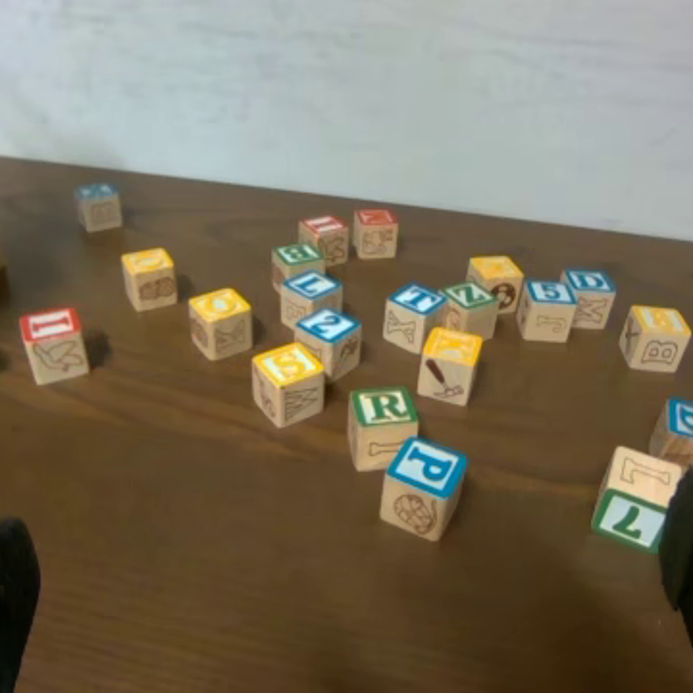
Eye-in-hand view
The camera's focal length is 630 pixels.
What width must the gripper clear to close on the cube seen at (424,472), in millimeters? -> Around 33 mm
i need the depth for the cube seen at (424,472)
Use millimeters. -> Around 278 mm
